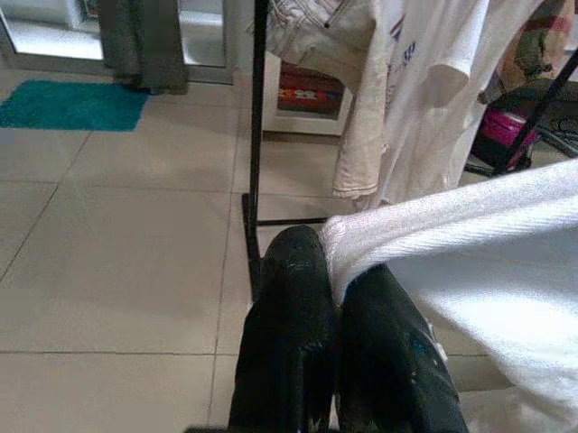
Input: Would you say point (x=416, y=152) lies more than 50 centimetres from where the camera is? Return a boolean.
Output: true
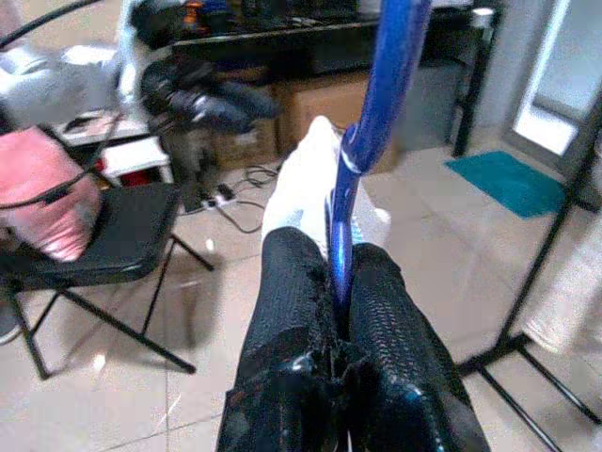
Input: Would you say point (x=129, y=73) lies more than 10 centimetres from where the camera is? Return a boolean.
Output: true
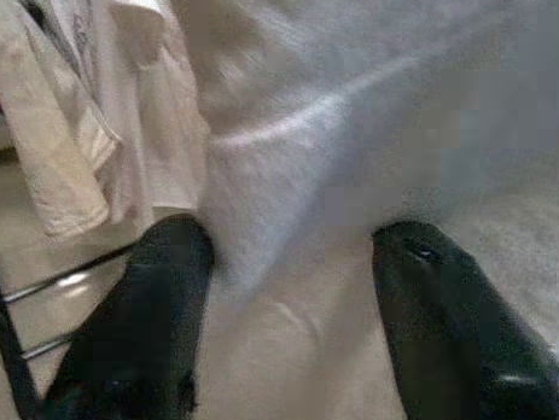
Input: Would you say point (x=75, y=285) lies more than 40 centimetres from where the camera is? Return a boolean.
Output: true
